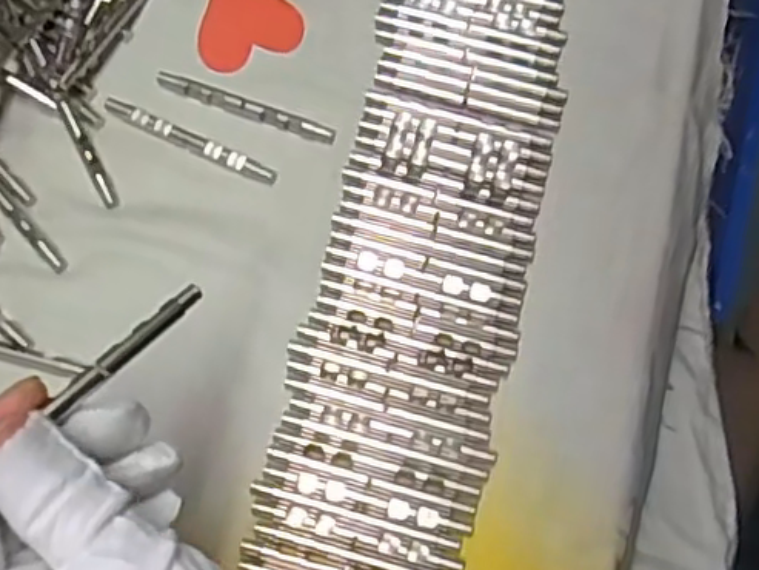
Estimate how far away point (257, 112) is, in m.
0.332
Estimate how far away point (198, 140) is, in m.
0.330
